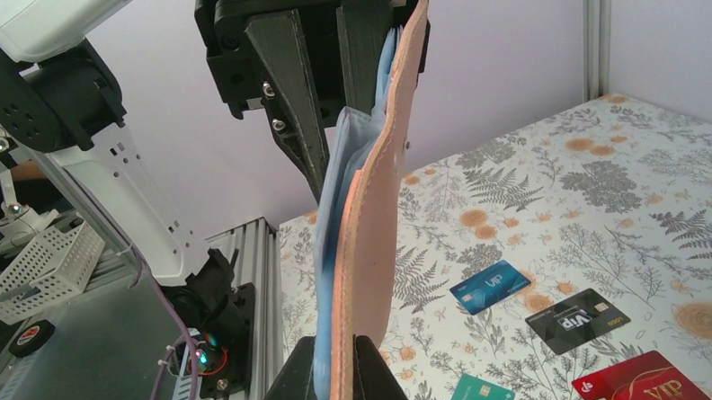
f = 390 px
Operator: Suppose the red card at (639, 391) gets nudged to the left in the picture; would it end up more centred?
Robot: Yes
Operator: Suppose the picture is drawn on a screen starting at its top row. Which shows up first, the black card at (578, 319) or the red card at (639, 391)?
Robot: The black card
